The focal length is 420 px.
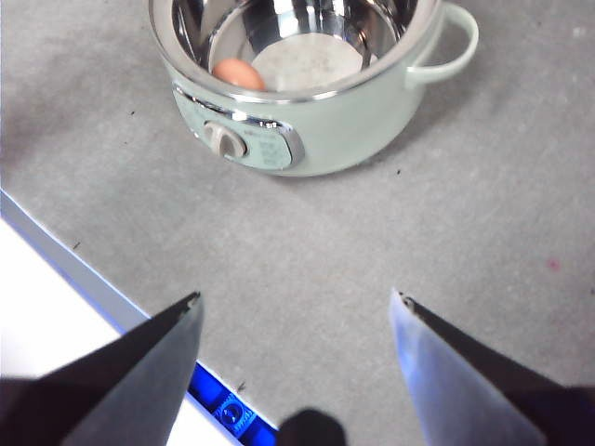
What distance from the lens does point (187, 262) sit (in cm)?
40.3

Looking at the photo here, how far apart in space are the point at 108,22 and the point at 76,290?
333 millimetres

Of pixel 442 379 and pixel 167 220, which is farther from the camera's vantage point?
pixel 167 220

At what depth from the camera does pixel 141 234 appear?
417 mm

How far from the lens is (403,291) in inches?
14.71

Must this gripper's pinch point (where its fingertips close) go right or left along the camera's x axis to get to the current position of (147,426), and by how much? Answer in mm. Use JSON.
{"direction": "left", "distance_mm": 34}

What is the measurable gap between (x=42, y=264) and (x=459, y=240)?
0.407 meters

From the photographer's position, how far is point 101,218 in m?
0.428

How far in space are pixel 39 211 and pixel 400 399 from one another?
15.64 inches

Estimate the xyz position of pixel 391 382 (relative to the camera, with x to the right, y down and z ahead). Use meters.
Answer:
(0.072, 0.134, 0.349)

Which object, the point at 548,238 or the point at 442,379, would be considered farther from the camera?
the point at 548,238

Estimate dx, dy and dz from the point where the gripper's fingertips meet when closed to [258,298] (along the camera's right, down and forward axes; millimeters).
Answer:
(-42, 45, 251)

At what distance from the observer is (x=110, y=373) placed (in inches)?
3.14

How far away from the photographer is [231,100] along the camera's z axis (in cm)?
30.6

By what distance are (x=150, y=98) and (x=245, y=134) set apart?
0.207 m

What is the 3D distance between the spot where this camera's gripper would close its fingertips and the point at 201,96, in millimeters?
236

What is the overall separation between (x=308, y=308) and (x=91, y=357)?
0.299 meters

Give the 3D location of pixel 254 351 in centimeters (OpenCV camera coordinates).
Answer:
(-4.4, 11.4, 36.8)

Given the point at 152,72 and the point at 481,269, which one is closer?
the point at 481,269

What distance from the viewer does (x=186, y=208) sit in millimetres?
423

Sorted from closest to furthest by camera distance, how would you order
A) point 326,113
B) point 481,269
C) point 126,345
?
point 126,345 → point 326,113 → point 481,269

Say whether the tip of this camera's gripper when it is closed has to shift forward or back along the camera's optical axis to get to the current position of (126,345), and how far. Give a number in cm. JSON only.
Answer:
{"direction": "back", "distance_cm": 4.2}

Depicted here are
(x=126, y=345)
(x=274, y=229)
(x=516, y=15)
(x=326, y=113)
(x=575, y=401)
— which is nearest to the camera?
(x=575, y=401)

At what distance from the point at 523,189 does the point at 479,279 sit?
9.9 centimetres

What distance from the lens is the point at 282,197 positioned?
41.8 centimetres

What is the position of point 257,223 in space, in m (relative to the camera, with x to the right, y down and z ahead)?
(-0.047, 0.002, 0.411)

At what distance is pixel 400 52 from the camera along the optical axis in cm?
30.0
